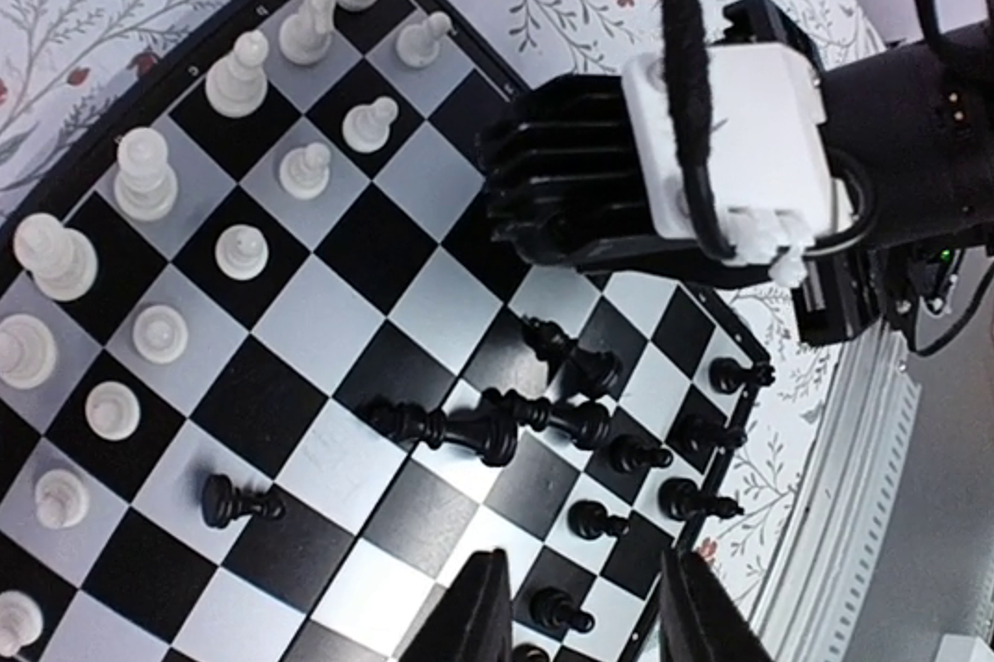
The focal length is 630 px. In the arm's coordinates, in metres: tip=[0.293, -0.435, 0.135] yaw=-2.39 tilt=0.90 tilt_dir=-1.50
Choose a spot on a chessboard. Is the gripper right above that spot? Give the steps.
Chessboard: pixel (386, 297)
Going straight down, the gripper lands at: (363, 481)
Offset right in the picture ≈ 0.006 m
Offset up in the picture ≈ 0.059 m
Picture right, in the arm's axes = (cos(yaw), sin(yaw)) = (cos(-2.39), sin(-2.39)) = (-0.731, -0.683)
Picture up, in the arm's axes = (-sin(yaw), cos(yaw)) = (0.683, -0.731)
Move = offset right × picture right + offset up × picture up = 0.006 × (-0.731, -0.683) + 0.059 × (0.683, -0.731) = (0.036, -0.047) m
New position = tip + move = (0.293, -0.435) + (0.036, -0.047) = (0.329, -0.482) m
Distance to move = √(0.036² + (-0.047)²) = 0.059 m
Lined up (within 0.02 m)? 0.059 ≥ 0.02, so no
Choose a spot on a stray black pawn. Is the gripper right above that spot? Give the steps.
Stray black pawn: pixel (225, 505)
Going straight down, the gripper lands at: (363, 481)
Offset right in the picture ≈ -0.045 m
Offset up in the picture ≈ -0.004 m
Picture right, in the arm's axes = (cos(yaw), sin(yaw)) = (cos(-2.39), sin(-2.39)) = (-0.731, -0.683)
Picture up, in the arm's axes = (-sin(yaw), cos(yaw)) = (0.683, -0.731)
Move = offset right × picture right + offset up × picture up = -0.045 × (-0.731, -0.683) + (-0.004) × (0.683, -0.731) = (0.030, 0.034) m
New position = tip + move = (0.293, -0.435) + (0.030, 0.034) = (0.323, -0.401) m
Distance to move = √(0.030² + 0.034²) = 0.045 m
Lined up (within 0.02 m)? 0.045 ≥ 0.02, so no
